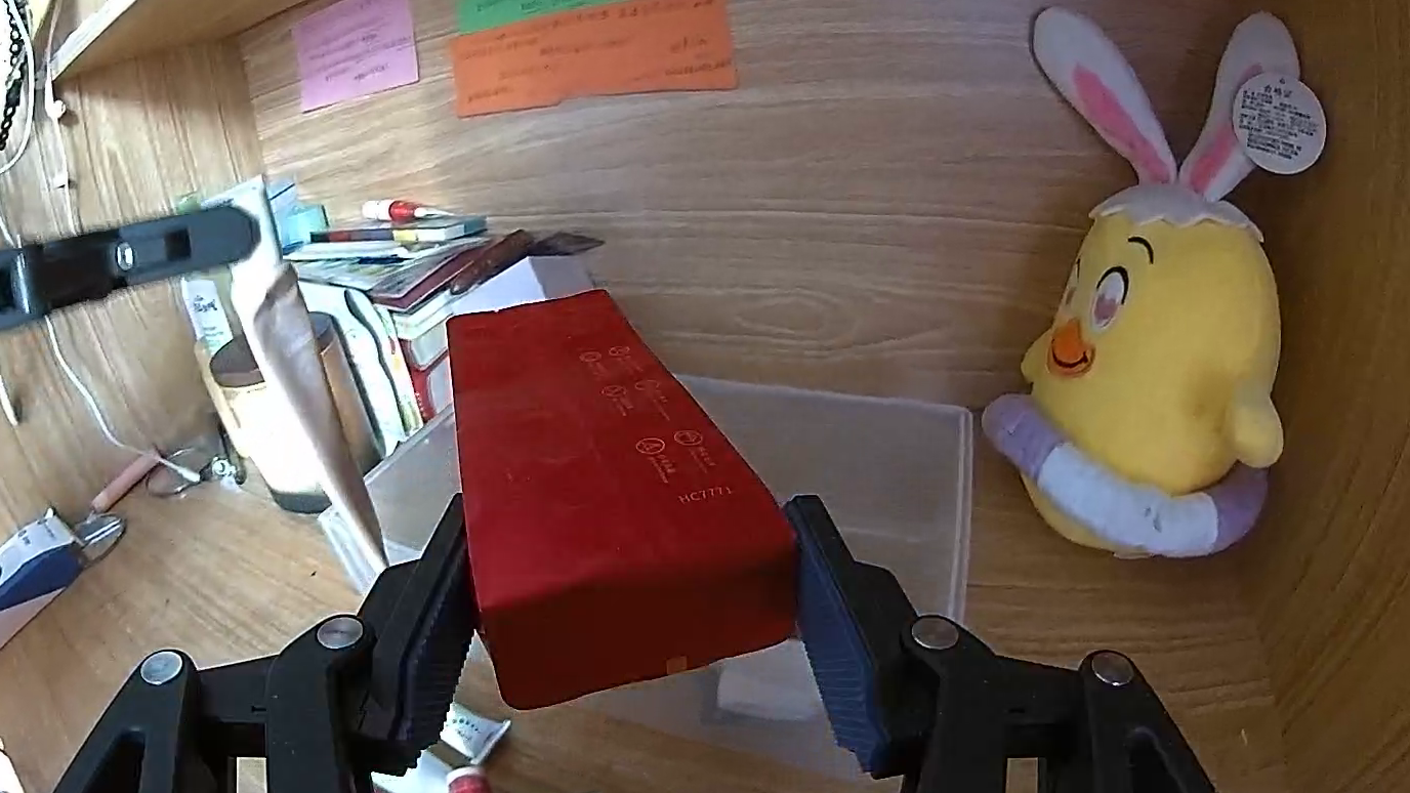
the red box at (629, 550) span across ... 2 inches
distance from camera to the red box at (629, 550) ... 4 inches
